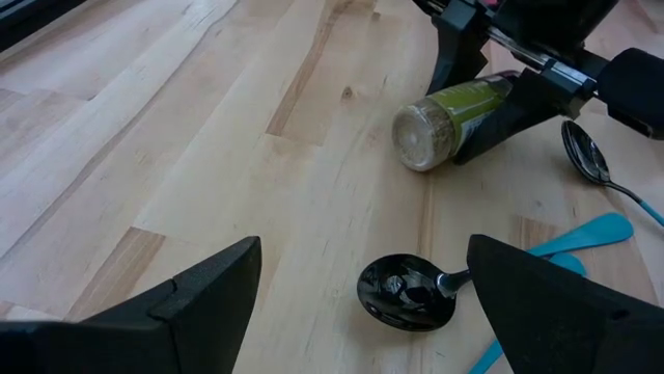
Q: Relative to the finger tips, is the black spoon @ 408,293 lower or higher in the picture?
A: Lower
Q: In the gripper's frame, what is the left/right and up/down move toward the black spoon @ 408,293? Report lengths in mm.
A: 24 to the right / 43 down
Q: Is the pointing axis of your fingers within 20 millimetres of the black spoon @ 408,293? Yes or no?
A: No
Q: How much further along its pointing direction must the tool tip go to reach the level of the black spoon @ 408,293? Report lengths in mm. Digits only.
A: 34
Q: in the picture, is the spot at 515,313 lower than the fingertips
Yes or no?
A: Yes
